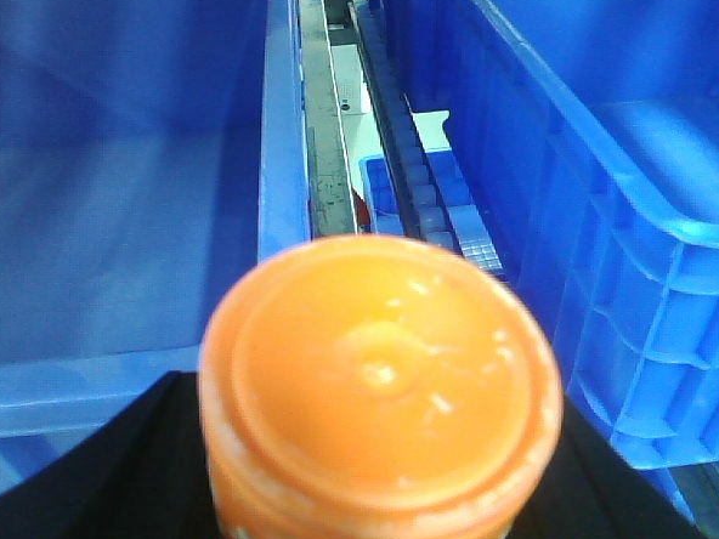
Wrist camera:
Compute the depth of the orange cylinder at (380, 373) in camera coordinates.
Approx. 3.1 in

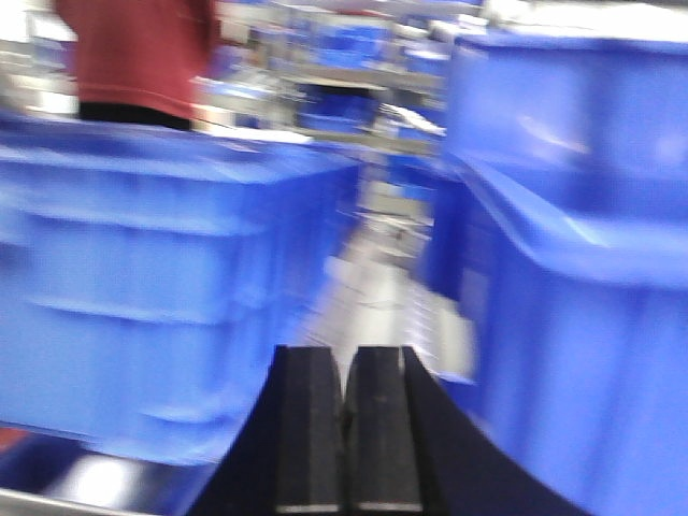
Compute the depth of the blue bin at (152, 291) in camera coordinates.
Approx. 10.6 in

